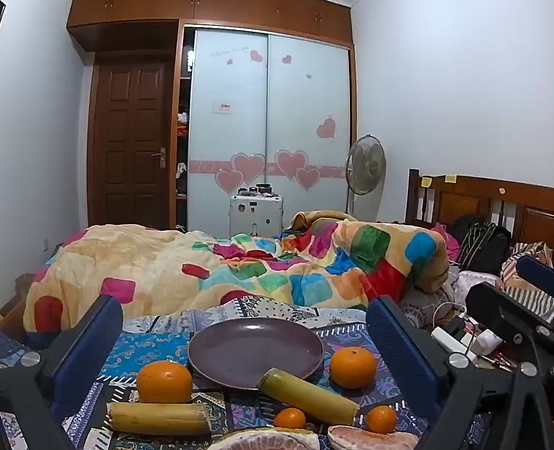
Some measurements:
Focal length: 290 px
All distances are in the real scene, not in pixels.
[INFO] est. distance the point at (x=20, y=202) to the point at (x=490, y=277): 2.44 m
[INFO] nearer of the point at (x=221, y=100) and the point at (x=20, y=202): the point at (x=20, y=202)
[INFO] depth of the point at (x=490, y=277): 0.85 m
